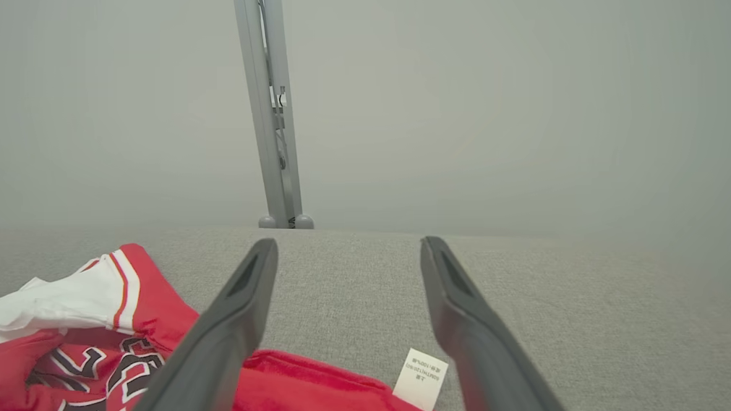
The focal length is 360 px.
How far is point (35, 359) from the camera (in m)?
0.217
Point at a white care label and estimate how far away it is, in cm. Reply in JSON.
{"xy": [420, 380], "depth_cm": 21.8}
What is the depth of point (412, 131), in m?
0.638
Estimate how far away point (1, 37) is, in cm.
66.4
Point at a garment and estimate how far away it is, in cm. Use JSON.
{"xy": [28, 367], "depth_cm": 20.7}
